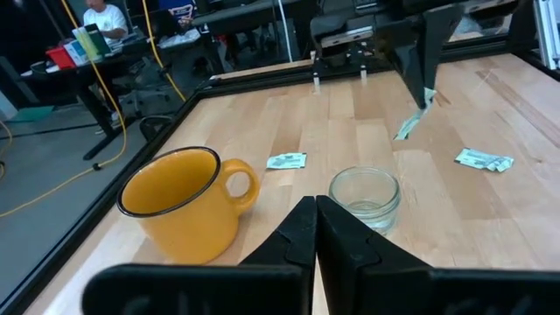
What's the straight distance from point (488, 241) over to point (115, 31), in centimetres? approx. 272.7 cm
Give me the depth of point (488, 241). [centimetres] approx. 27.6 cm
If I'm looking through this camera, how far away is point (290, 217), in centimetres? approx. 8.5 cm
